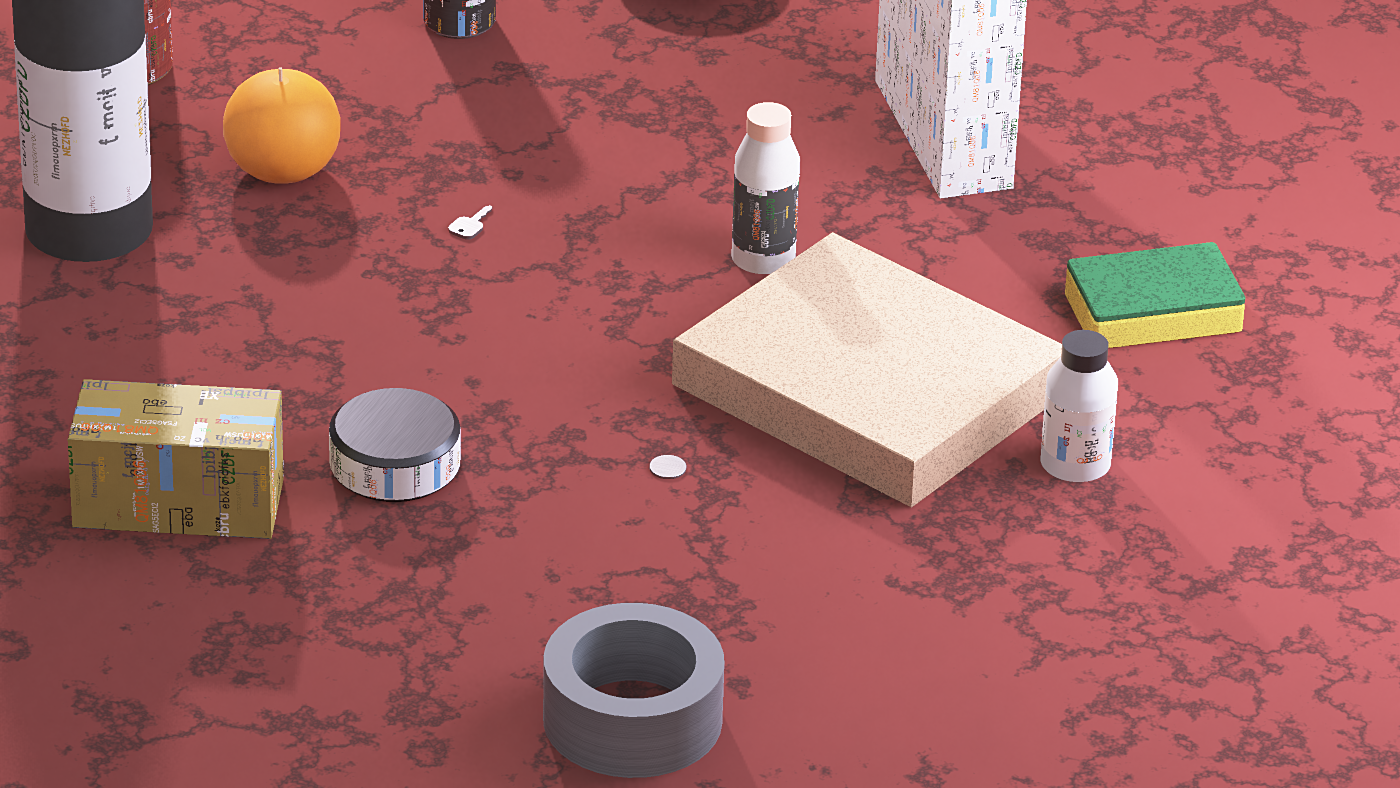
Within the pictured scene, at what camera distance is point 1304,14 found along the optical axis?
403.1 cm

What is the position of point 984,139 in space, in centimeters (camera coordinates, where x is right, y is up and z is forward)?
(19.8, 17.7, 380.3)

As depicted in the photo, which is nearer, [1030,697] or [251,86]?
[1030,697]

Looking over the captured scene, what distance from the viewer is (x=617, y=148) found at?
386.4cm

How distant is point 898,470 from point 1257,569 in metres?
0.24

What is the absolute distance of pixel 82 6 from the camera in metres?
3.61

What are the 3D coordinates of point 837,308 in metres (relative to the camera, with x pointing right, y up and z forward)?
(0.092, 0.057, 3.648)

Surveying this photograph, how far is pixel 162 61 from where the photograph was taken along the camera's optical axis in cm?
390.8

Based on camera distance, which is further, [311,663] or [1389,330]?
[1389,330]

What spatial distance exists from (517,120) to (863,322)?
379mm

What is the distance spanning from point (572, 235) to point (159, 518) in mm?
431

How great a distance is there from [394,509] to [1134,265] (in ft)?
1.81

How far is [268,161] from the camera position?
3.78 meters

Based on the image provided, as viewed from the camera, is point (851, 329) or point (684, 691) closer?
point (684, 691)

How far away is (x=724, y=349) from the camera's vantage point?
3.61 meters

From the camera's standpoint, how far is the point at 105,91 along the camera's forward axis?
12.003ft

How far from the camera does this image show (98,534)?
349.1cm
